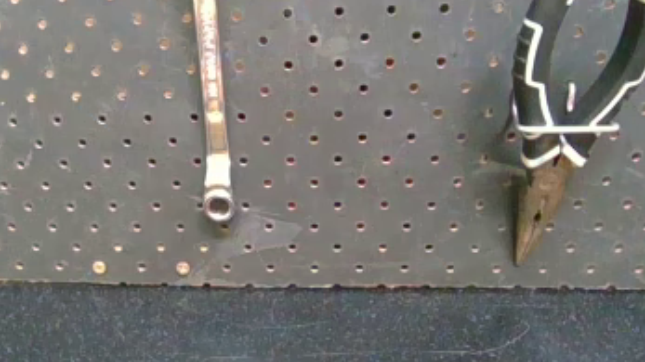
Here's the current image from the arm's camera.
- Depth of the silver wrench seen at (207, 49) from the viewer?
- 12.1 inches, roughly.
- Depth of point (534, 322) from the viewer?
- 13.5 inches, roughly.
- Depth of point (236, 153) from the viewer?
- 13.2 inches, roughly.
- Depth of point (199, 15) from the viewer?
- 11.8 inches, roughly.
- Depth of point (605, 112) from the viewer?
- 11.8 inches, roughly.
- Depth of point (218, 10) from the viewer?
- 12.2 inches, roughly.
